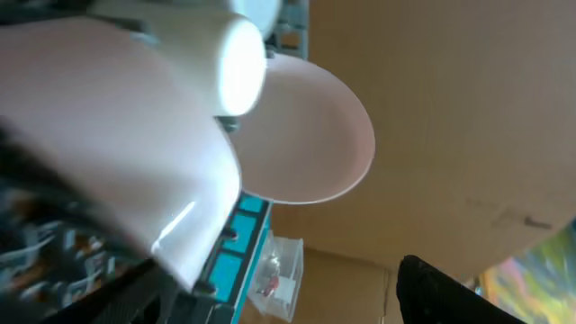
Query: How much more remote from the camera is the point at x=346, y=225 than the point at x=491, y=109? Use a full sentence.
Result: The depth of the point at x=346, y=225 exceeds that of the point at x=491, y=109 by 54.3 centimetres.
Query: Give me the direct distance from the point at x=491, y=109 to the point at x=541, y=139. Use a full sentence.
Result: A straight line from the point at x=491, y=109 to the point at x=541, y=139 would be 13.7 centimetres long.
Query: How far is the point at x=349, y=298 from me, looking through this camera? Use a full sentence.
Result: The point at x=349, y=298 has a depth from the camera of 133.7 centimetres.
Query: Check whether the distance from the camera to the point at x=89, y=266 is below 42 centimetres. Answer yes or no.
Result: yes
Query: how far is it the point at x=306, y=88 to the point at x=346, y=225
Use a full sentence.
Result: The distance of the point at x=306, y=88 from the point at x=346, y=225 is about 86.8 centimetres.
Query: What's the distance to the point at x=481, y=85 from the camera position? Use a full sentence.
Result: Seen from the camera, the point at x=481, y=85 lies at a depth of 53.5 centimetres.
